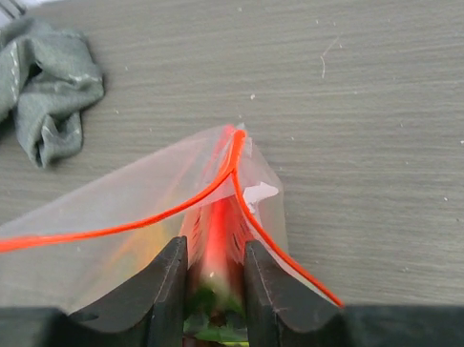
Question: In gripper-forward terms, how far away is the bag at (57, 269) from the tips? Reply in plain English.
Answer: Looking down the gripper's axis, the fingertips are behind the bag at (57, 269) by 13.2 centimeters.

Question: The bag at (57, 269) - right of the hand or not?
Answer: nope

